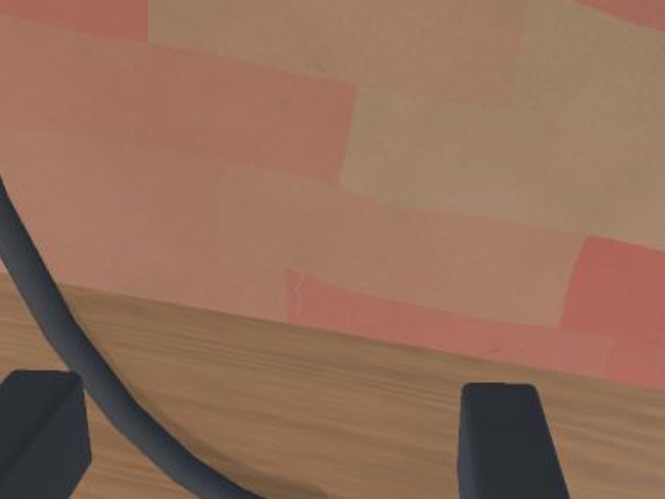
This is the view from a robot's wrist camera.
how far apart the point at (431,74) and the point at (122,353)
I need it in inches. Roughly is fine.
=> 3 inches
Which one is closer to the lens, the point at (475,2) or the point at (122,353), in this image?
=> The point at (475,2)
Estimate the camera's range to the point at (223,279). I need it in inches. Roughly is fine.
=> 6 inches
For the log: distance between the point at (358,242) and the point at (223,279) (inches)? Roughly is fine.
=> 1 inch
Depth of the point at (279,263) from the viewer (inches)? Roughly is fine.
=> 6 inches
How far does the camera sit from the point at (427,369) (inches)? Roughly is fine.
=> 6 inches
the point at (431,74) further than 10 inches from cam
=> Nope
